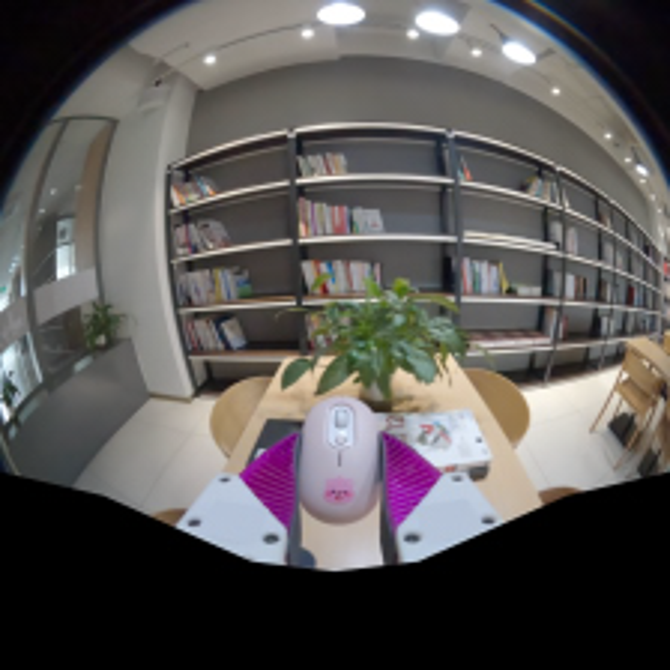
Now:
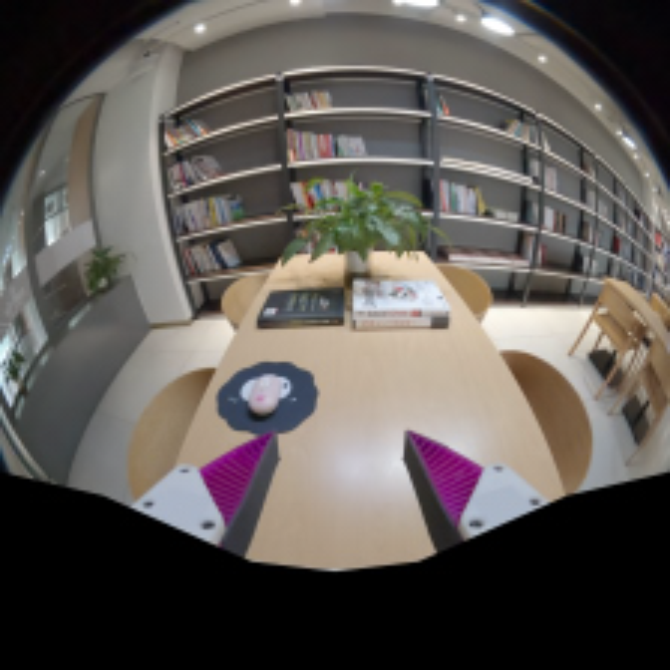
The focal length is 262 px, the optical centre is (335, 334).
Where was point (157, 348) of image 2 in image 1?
[154, 420]
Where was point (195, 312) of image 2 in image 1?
[196, 390]
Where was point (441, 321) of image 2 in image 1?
[478, 471]
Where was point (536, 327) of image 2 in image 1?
[558, 407]
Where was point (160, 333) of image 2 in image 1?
[158, 404]
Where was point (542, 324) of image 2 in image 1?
[563, 402]
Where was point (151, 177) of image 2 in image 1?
[154, 237]
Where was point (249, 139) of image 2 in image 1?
[259, 206]
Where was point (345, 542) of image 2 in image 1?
out of view
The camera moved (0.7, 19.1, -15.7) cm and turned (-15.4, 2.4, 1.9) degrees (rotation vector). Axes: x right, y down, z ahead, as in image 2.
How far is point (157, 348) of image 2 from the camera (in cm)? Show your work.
Same point in image 1: (154, 420)
Lens distortion: too large to triangulate
Depth by eye ≈ 202.7 cm
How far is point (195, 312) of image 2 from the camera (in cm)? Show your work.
Same point in image 1: (196, 390)
Lens distortion: too large to triangulate
Depth by eye ≈ 237.8 cm
